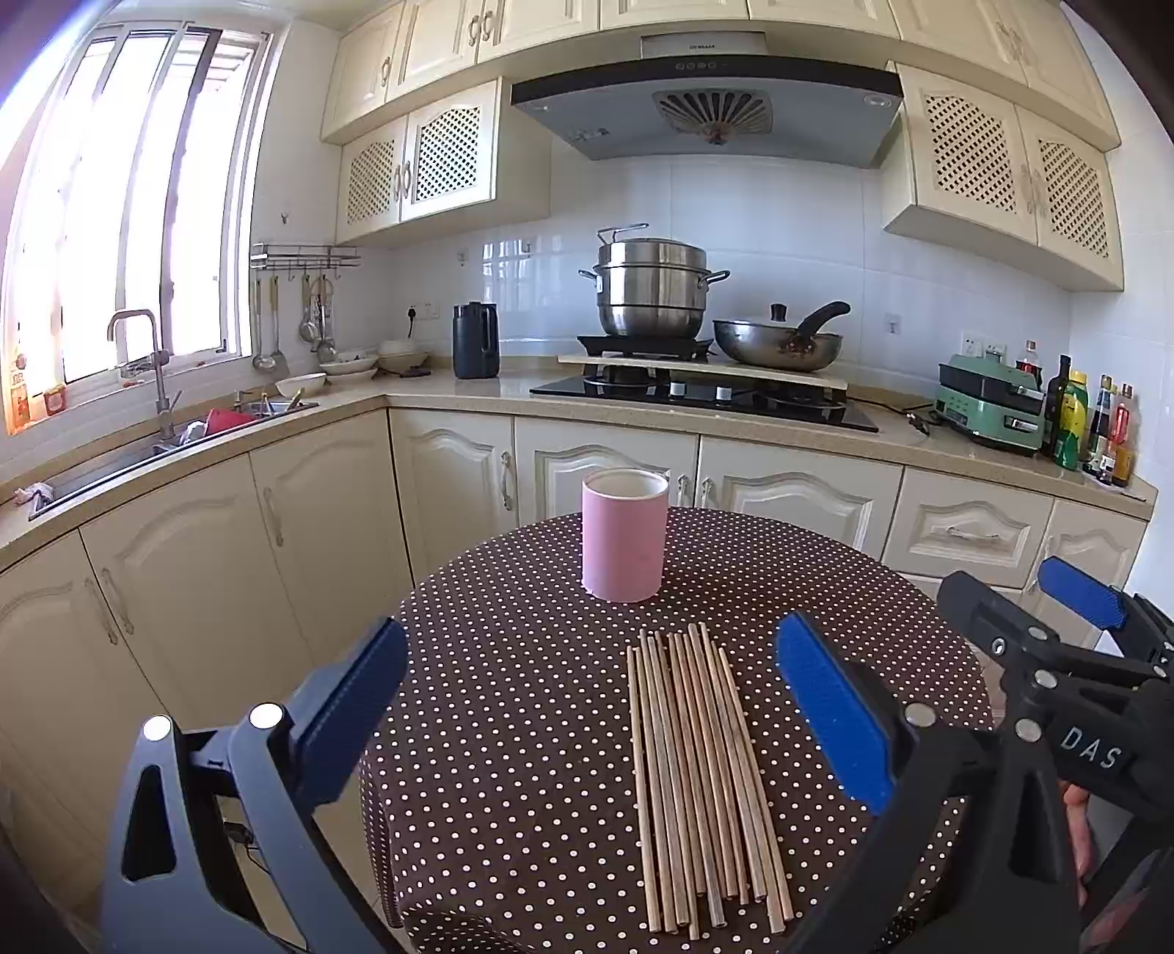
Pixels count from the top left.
[INFO] the pink cylindrical holder aperture needed: 7.7 cm
[INFO] the pink cylindrical holder length: 13.5 cm
[INFO] measured distance the black kettle at <475, 323> to the pink cylindrical holder at <625, 505>: 105.2 cm
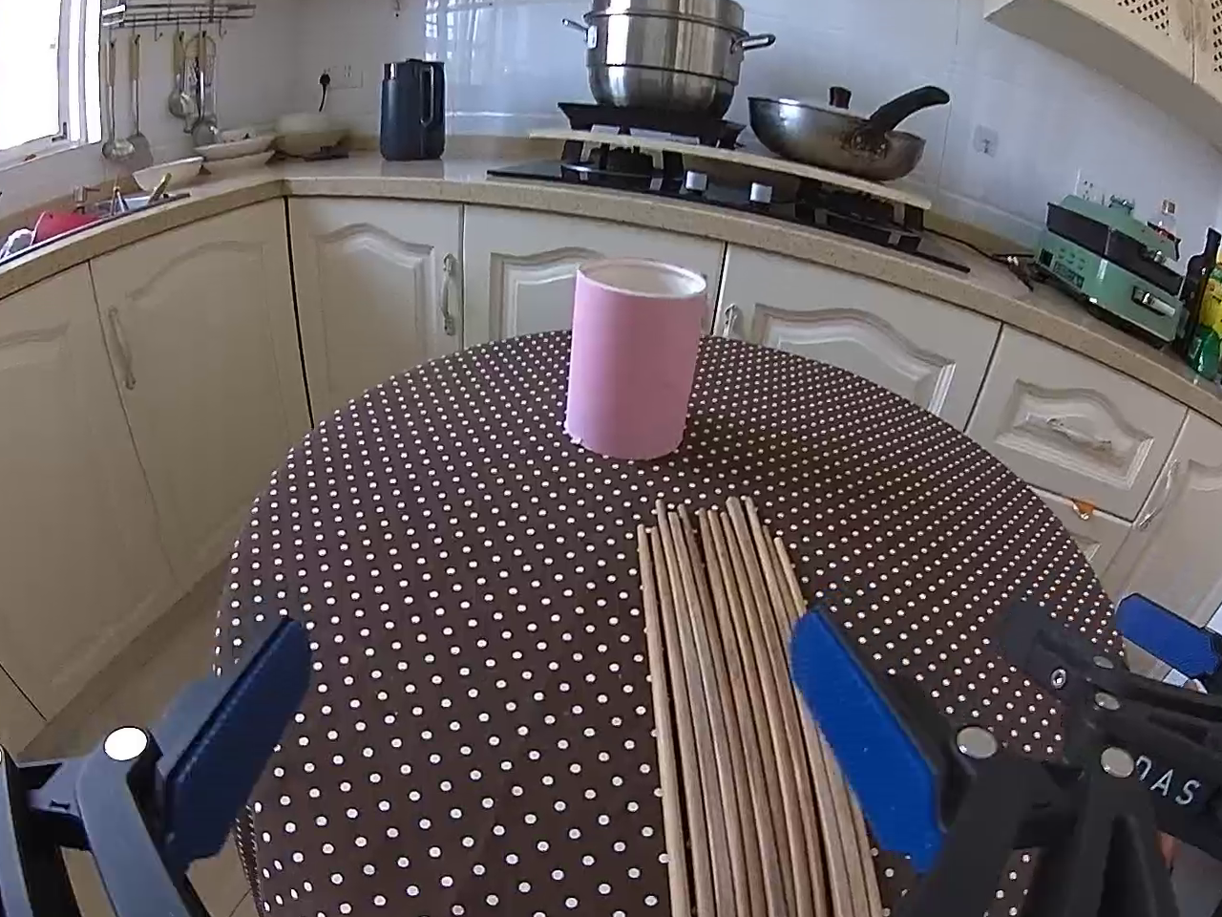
[INFO] measured distance the pink cylindrical holder at <636, 309> to the black kettle at <412, 102>: 104.6 cm
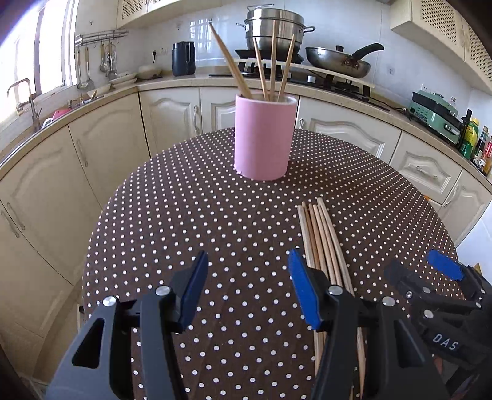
[INFO] measured distance the black kettle at <183, 50> to the pink cup at <265, 125>: 105.3 cm
